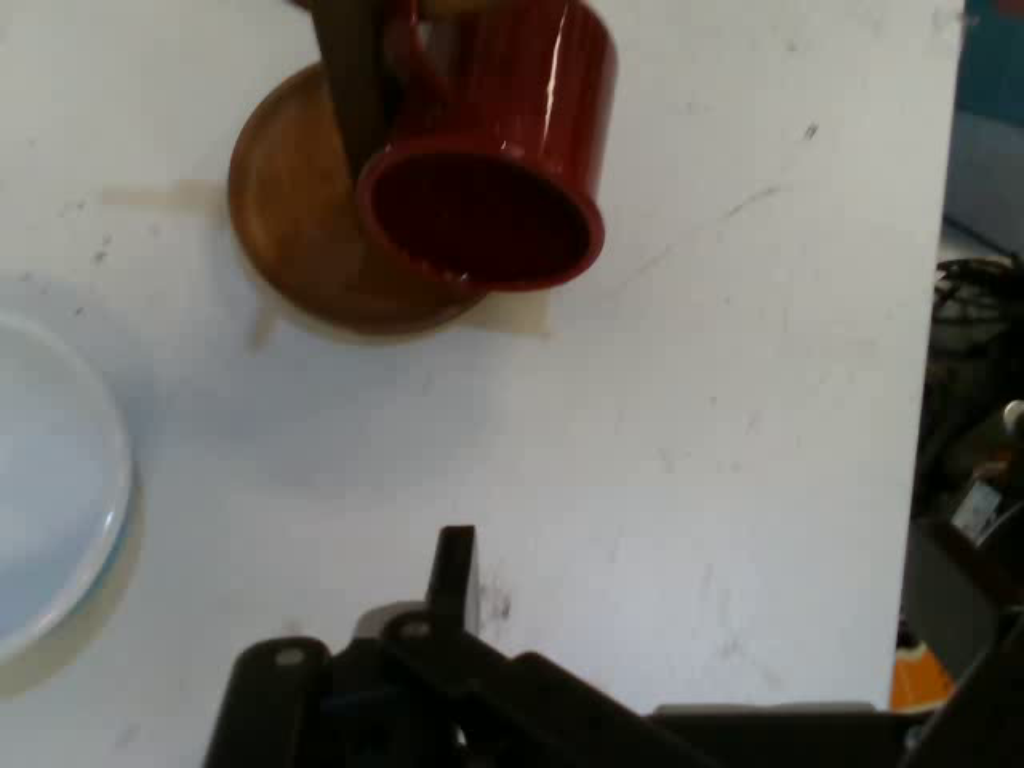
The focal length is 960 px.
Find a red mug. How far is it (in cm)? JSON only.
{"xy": [477, 192], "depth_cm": 42.2}
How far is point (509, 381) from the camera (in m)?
0.45
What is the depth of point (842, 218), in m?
0.48
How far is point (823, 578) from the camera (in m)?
0.42
